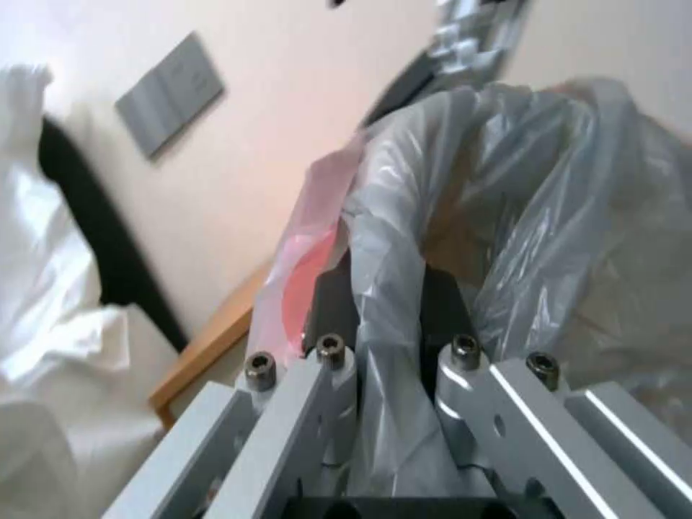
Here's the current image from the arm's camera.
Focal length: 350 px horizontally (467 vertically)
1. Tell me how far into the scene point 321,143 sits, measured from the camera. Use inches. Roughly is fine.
26 inches
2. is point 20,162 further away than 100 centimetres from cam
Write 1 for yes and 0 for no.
0
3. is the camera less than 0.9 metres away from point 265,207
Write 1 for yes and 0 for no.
1
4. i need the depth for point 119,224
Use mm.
627 millimetres
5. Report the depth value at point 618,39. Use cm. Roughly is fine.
67 centimetres
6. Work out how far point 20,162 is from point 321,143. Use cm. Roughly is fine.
47 centimetres
